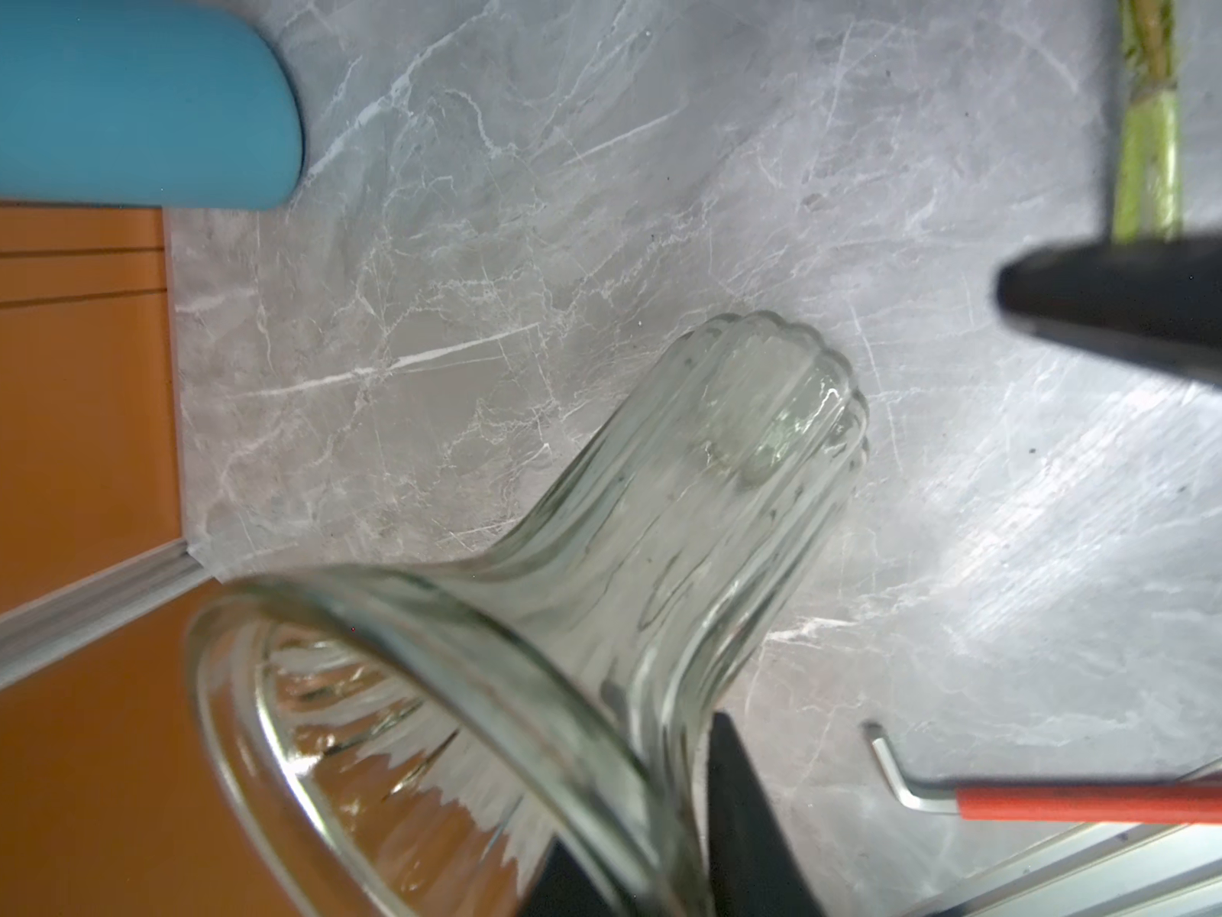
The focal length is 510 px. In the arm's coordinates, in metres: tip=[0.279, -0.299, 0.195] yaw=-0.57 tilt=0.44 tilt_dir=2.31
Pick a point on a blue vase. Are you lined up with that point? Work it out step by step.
Blue vase: at (114, 100)
Going straight down, the gripper lands at: (816, 434)
Offset right in the picture ≈ -0.316 m
Offset up in the picture ≈ 0.139 m
Picture right, in the arm's axes = (cos(yaw), sin(yaw)) = (cos(-0.57), sin(-0.57)) = (0.842, -0.540)
Picture up, in the arm's axes = (-sin(yaw), cos(yaw)) = (0.540, 0.842)
Move = offset right × picture right + offset up × picture up = -0.316 × (0.842, -0.540) + 0.139 × (0.540, 0.842) = (-0.191, 0.288) m
Target = tip + move = (0.279, -0.299) + (-0.191, 0.288) = (0.088, -0.011) m
Length of the move = √((-0.191)² + 0.288²) = 0.346 m
Lined up (within 0.02 m)? 0.346 ≥ 0.02, so no
